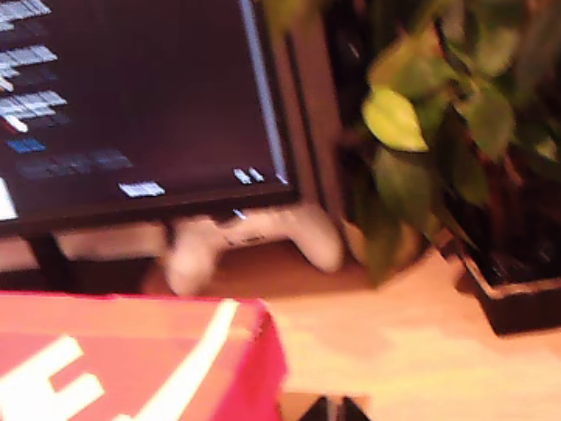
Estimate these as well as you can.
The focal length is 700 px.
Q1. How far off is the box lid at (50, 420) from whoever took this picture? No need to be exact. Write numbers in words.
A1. thirty-five centimetres

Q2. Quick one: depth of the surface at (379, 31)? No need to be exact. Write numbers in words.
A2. fifty-five centimetres

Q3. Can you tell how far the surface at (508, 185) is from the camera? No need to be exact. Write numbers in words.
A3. fifty-two centimetres

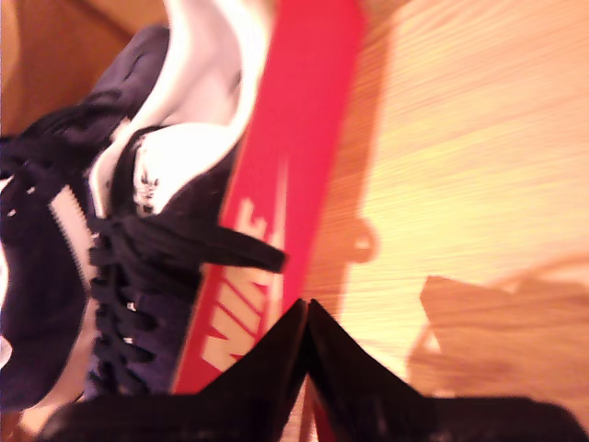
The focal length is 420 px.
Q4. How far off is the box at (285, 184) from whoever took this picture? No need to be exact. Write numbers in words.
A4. twenty centimetres

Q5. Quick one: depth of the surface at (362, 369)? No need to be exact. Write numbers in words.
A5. nine centimetres

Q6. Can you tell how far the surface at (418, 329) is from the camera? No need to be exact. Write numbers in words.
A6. nineteen centimetres

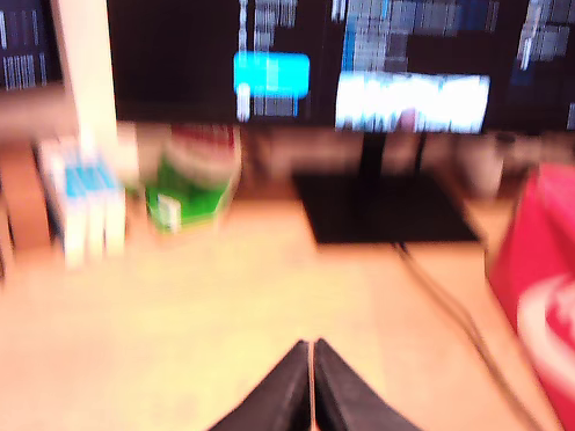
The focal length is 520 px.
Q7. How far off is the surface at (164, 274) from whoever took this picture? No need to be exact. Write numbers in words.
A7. forty-eight centimetres

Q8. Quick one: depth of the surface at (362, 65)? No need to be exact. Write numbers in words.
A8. forty-seven centimetres

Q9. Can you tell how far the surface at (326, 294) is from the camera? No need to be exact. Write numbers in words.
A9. forty-seven centimetres

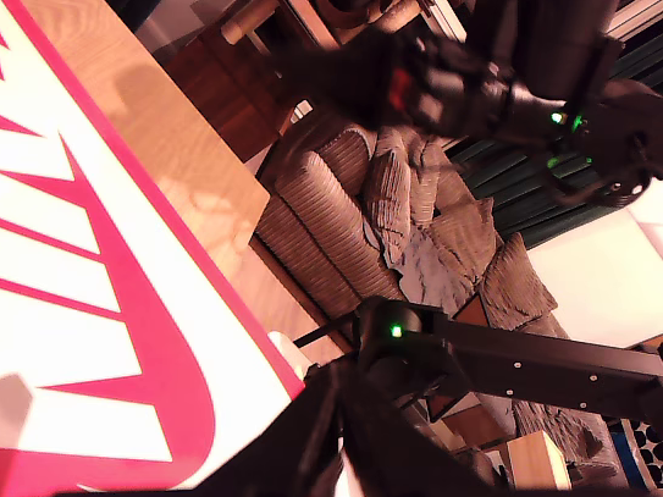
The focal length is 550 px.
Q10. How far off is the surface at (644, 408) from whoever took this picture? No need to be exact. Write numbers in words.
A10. forty-six centimetres

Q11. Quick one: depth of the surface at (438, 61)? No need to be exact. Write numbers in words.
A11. thirty-four centimetres

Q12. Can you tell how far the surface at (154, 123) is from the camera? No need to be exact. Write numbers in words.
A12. fifty-six centimetres

